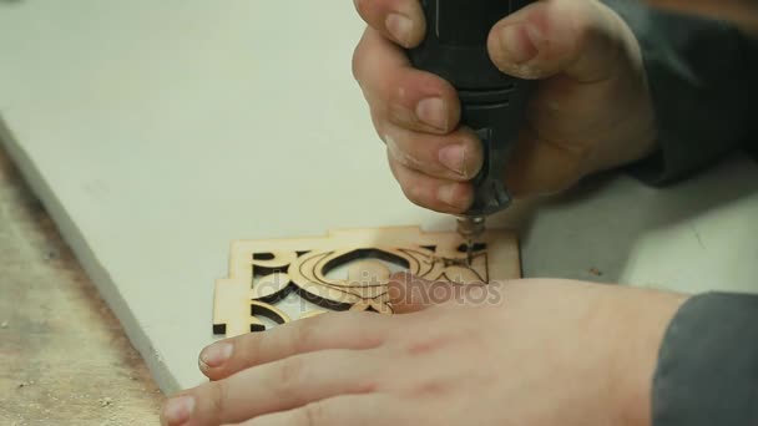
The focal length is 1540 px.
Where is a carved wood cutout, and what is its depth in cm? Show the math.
Position in the image: (345, 273)
Endpoints: (216, 293), (518, 246)
Size in the image = sqrt((518 - 216)^2 + (293 - 246)^2) = 306 px
True size ≈ 11.5 cm
Distance = focal length * true size / size in the image = 1540 * 11.5 / 306 = 57.9 cm
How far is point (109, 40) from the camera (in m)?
0.736
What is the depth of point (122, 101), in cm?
68.5
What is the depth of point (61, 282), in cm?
60.8
